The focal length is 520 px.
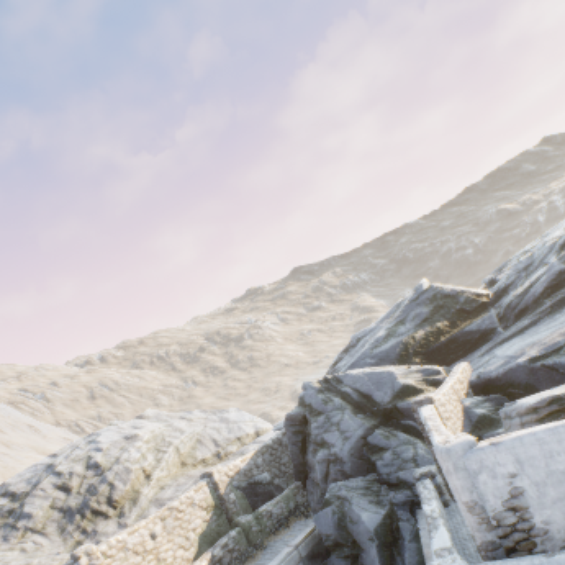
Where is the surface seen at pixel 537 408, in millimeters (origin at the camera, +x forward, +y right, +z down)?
(13348, 6526, 3340)

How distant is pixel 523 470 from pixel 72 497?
67.2ft

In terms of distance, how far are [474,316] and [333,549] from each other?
1389 cm

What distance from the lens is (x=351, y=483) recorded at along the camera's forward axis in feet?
55.8

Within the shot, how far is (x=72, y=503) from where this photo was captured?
72.1ft

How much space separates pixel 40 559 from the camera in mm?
18357

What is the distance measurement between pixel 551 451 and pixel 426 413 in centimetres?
537

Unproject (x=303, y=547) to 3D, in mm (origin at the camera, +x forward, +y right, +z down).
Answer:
(16503, 734, 9051)

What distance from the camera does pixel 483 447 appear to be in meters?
9.34

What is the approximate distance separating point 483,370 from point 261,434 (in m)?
12.7

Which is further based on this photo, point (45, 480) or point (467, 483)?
point (45, 480)

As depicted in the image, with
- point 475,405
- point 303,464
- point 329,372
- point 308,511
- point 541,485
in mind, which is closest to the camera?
point 541,485

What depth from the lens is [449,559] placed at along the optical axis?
9340mm

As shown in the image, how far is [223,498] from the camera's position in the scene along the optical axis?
18.9m

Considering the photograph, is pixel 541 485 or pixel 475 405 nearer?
pixel 541 485

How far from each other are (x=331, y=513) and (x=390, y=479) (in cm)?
234

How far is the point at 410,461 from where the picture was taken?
16.7 m

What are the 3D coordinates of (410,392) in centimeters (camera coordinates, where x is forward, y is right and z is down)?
(1909, 469, 419)

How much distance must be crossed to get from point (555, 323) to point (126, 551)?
56.2 ft

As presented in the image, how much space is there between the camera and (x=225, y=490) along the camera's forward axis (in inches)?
752

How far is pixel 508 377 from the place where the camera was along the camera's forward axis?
17.9 metres

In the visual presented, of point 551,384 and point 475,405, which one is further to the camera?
point 475,405

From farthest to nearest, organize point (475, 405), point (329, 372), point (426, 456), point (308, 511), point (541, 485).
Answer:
point (329, 372)
point (308, 511)
point (475, 405)
point (426, 456)
point (541, 485)
